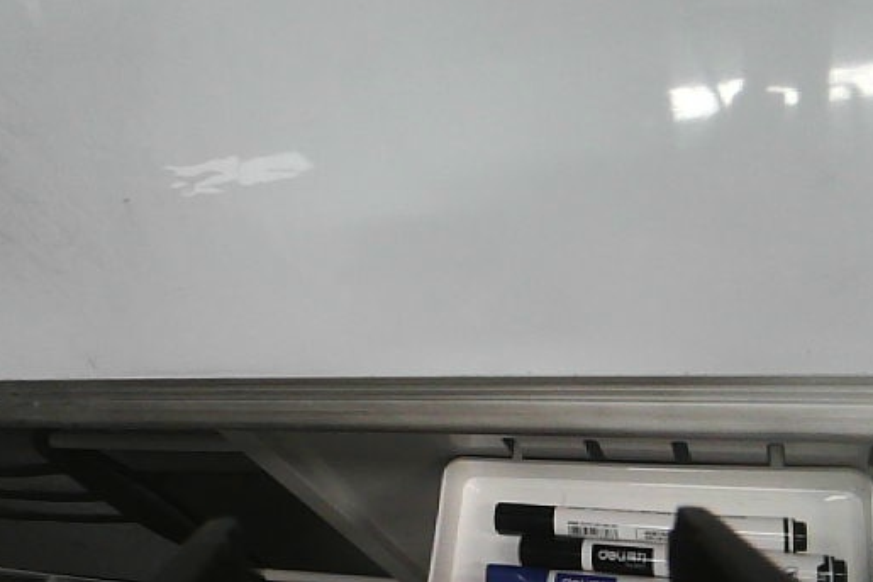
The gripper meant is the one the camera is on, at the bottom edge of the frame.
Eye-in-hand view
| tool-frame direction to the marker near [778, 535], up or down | down |
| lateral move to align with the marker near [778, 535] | 5.8 in right |
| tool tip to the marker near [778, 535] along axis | 8.6 in |
